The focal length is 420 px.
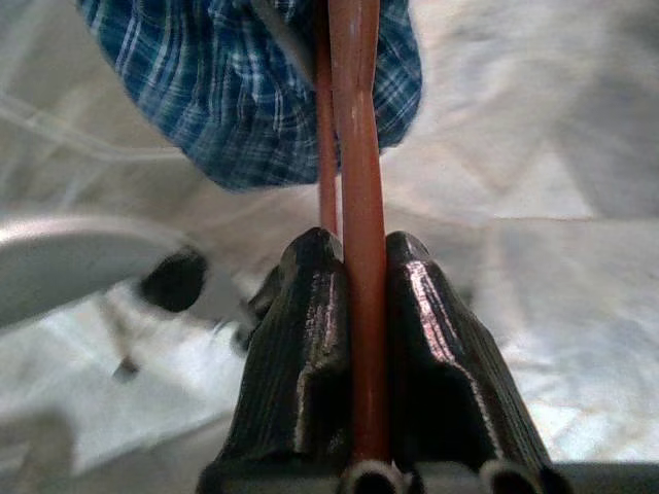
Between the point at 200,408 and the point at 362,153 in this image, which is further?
the point at 200,408

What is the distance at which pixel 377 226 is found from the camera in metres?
0.081

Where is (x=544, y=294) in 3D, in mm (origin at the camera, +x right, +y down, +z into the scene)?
(330, 80, 649)

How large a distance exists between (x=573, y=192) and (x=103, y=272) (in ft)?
2.259

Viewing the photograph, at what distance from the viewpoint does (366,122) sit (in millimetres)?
91

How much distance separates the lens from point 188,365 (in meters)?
0.780

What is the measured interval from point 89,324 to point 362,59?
0.949 m

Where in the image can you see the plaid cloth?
[236,93]

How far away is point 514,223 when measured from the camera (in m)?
0.688

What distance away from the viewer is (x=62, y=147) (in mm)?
996

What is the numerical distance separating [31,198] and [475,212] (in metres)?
0.983

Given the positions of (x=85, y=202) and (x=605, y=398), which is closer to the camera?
(x=605, y=398)

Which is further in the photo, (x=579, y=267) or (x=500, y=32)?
(x=500, y=32)

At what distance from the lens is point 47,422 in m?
0.847

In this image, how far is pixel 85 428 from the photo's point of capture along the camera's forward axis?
822 millimetres

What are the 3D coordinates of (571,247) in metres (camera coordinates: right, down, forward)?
(0.379, 0.007, 0.658)

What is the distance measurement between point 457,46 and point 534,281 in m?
0.473

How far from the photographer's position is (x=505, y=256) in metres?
0.677
